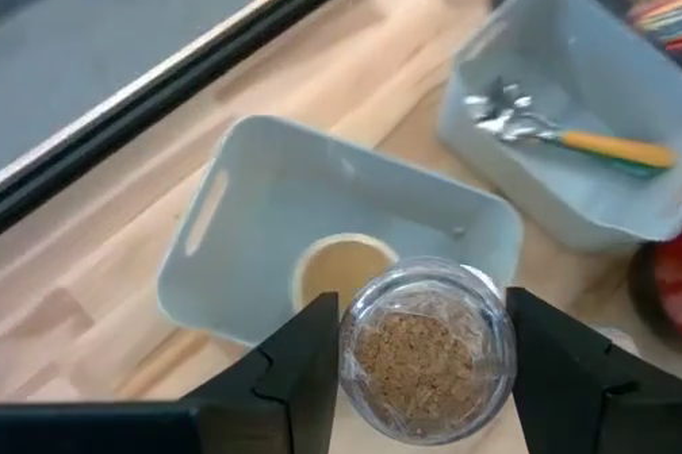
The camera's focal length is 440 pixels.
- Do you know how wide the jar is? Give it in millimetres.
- about 36 mm
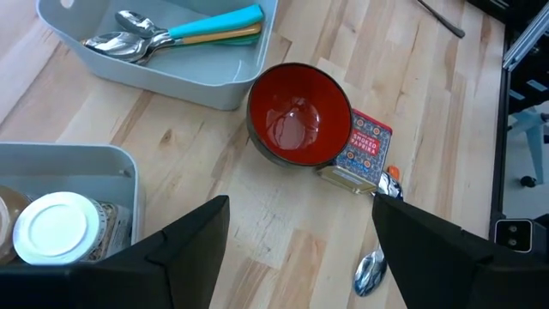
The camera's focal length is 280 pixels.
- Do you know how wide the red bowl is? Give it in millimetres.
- about 111 mm
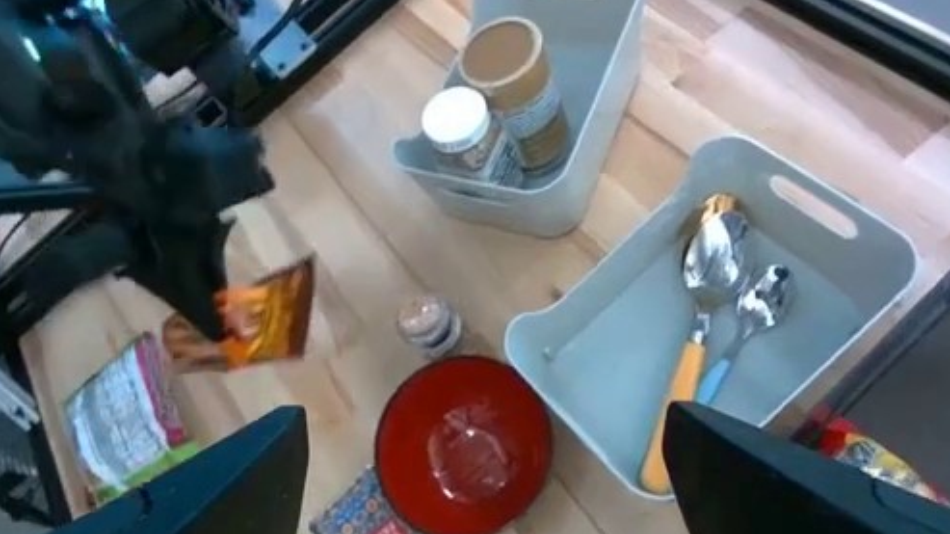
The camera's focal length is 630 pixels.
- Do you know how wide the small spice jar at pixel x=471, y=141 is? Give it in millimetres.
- about 47 mm
